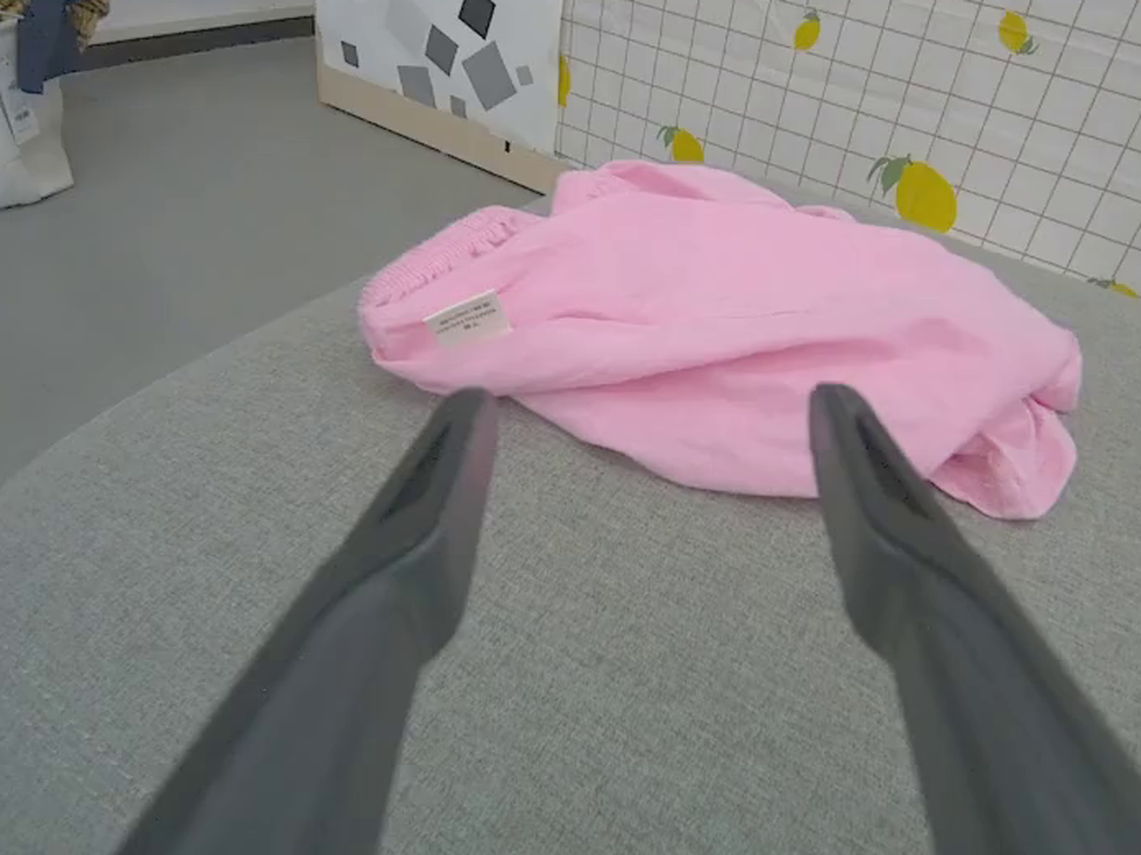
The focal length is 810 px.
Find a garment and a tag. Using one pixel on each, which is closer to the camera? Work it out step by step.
Garment: at (695, 296), depth ≈ 31.4 cm
Tag: at (15, 102), depth ≈ 107.6 cm
Compare the depths: 31.4 < 107.6
Answer: garment
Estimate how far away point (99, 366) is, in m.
0.899
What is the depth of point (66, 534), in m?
0.254
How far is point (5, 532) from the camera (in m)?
0.252
